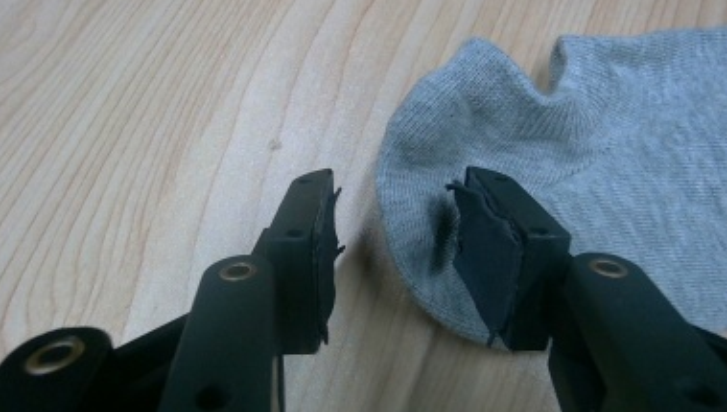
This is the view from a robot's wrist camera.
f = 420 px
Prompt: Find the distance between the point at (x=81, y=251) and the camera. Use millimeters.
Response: about 127 mm

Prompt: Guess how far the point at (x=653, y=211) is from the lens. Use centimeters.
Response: about 9.2 cm

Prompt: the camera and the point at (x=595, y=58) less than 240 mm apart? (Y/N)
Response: Y

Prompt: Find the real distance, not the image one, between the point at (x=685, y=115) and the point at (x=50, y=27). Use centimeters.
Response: about 21.7 cm

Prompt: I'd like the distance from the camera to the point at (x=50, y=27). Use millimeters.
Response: about 166 mm

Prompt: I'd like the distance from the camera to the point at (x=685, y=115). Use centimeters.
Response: about 10.0 cm

